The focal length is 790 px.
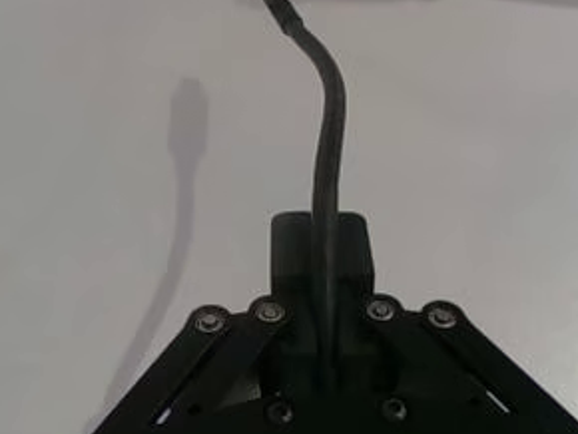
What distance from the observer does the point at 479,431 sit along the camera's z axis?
0.115 metres

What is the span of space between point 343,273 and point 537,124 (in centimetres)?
21.5

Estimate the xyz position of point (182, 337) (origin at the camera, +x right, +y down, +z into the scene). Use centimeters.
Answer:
(-2.0, 2.2, 14.8)

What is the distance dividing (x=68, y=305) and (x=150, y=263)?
34mm

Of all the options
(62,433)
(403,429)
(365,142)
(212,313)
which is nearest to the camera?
(403,429)

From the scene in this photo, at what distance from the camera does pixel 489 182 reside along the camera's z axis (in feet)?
1.084

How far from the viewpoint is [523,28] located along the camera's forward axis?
0.371 m

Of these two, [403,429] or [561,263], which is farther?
[561,263]

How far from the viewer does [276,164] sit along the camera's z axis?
331mm

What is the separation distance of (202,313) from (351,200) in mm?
179

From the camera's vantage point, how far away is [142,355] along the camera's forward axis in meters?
0.291

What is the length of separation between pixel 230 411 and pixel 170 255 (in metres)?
0.195

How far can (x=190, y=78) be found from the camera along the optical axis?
0.352 m

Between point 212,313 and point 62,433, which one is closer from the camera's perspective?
point 212,313

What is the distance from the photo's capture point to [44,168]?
1.074 ft

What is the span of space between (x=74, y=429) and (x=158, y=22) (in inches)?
7.44

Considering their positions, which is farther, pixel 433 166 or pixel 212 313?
pixel 433 166

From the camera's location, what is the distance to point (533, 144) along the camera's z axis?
13.38 inches

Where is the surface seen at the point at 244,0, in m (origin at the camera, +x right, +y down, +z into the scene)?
(-0.022, -0.104, 0.374)

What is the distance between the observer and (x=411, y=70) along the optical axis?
35.8 cm

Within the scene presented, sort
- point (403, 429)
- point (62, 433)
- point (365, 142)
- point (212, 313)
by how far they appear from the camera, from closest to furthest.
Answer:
point (403, 429) → point (212, 313) → point (62, 433) → point (365, 142)

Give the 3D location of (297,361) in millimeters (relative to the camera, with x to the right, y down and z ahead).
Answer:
(2, 27, 150)

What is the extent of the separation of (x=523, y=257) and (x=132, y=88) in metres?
0.182
